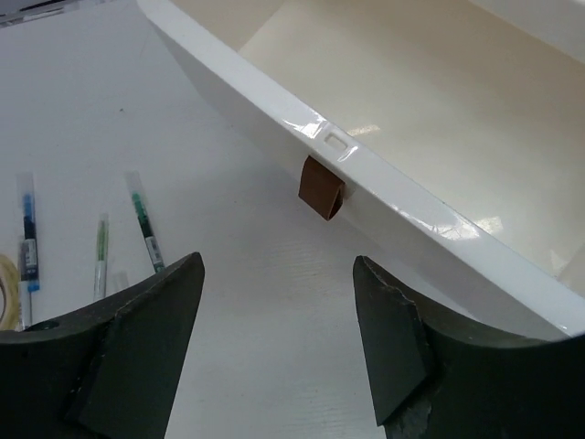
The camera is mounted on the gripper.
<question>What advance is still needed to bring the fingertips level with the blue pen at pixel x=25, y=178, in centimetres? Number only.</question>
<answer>22.5</answer>
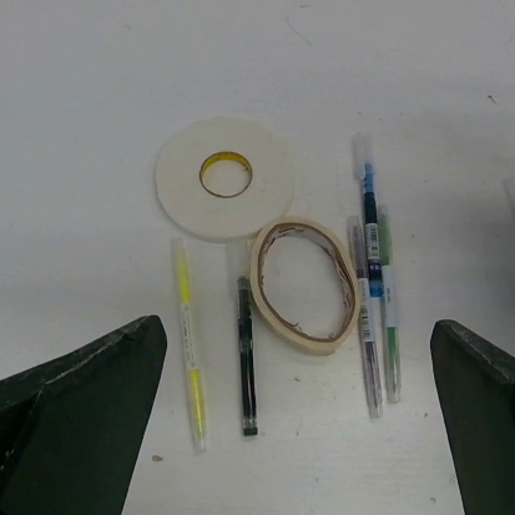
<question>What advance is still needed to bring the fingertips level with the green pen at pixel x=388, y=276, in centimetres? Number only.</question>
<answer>15.6</answer>
